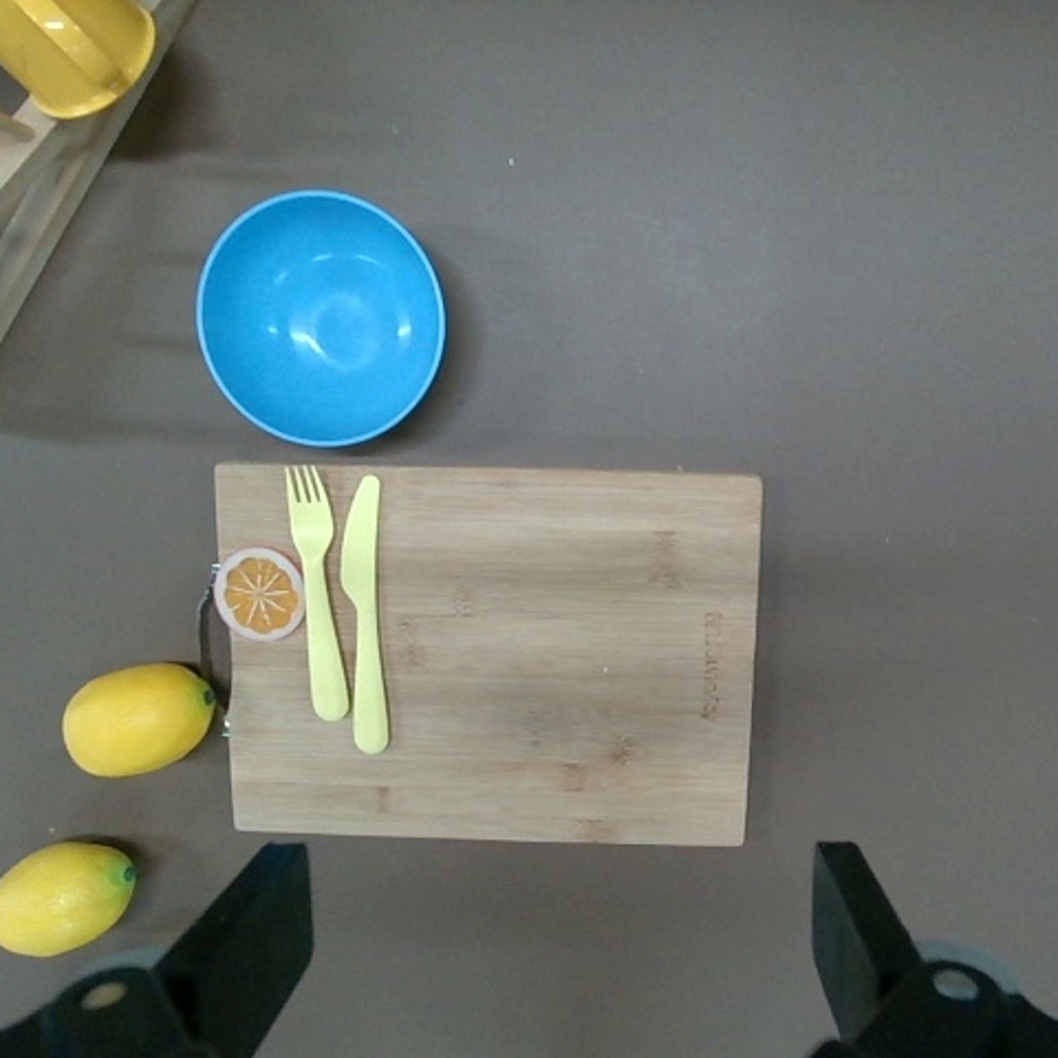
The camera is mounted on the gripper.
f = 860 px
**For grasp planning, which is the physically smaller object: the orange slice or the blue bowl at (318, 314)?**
orange slice

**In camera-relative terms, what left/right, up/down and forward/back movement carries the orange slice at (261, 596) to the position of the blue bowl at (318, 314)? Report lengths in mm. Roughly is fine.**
43 right / 166 up / 23 back

